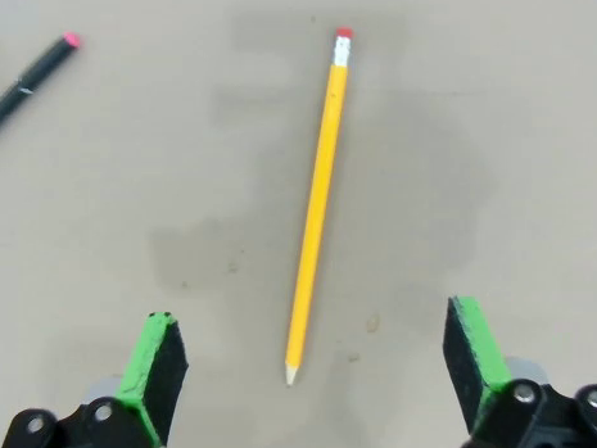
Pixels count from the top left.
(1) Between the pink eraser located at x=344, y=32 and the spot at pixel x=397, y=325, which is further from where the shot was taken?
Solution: spot at pixel x=397, y=325
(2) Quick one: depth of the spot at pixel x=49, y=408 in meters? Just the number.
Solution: 0.246
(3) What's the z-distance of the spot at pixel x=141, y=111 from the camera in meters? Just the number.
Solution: 0.200
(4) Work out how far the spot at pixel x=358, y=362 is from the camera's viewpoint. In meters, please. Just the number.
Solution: 0.244
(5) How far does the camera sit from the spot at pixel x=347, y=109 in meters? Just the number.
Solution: 0.205
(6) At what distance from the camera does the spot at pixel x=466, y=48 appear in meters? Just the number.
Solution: 0.199
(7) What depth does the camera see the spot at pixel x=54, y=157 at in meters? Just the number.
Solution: 0.203
